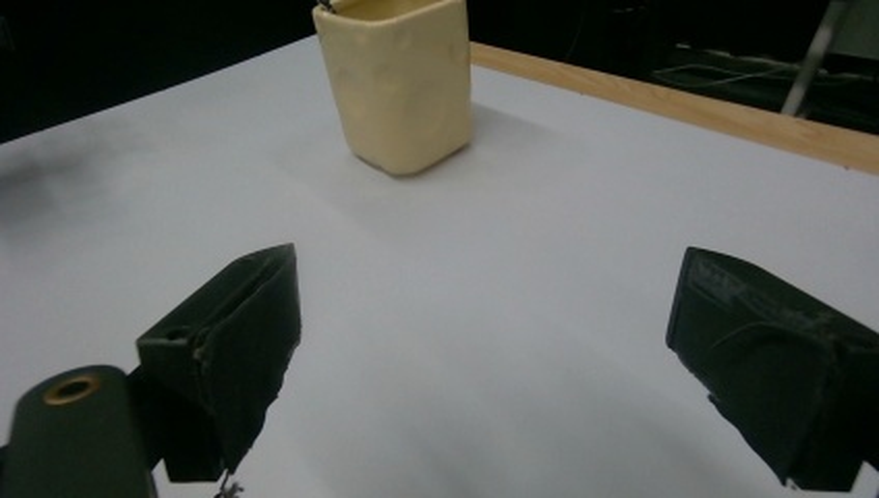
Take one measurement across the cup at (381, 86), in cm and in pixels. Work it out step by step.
True span ≈ 9.6 cm
Opposite edges: (332, 88), (469, 84)
Apparent span = √((469 - 332)² + (88 - 84)²) = 137 px
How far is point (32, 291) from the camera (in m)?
0.284
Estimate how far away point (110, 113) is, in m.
0.491
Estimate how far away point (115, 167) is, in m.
0.398
